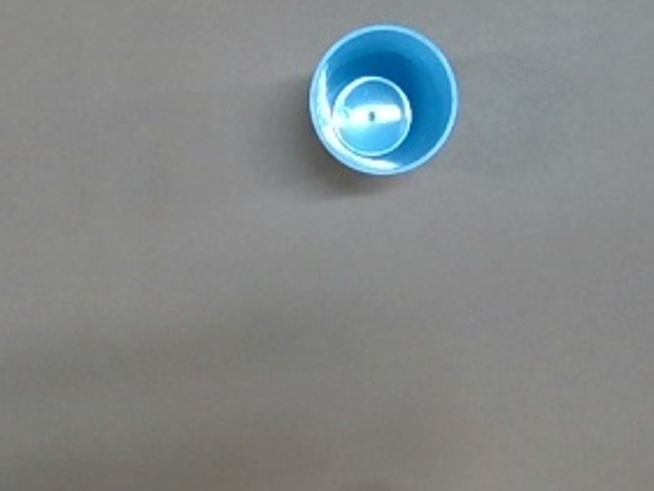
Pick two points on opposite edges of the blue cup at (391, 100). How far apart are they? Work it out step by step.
Real size ~ 8.6 cm
Edge pixels: (310, 100), (457, 100)
Size in pixels = 457 - 310 = 147 px
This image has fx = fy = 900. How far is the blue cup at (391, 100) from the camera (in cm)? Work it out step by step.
Distance = focal length * real size / size in pixels = 900 * 8.6 / 147 = 52.7 cm
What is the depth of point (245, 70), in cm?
61.0
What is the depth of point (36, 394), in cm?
63.9
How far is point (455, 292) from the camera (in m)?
0.63
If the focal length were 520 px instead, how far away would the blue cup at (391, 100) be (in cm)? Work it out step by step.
Distance = focal length * real size / size in pixels = 520 * 8.6 / 147 = 30.4 cm
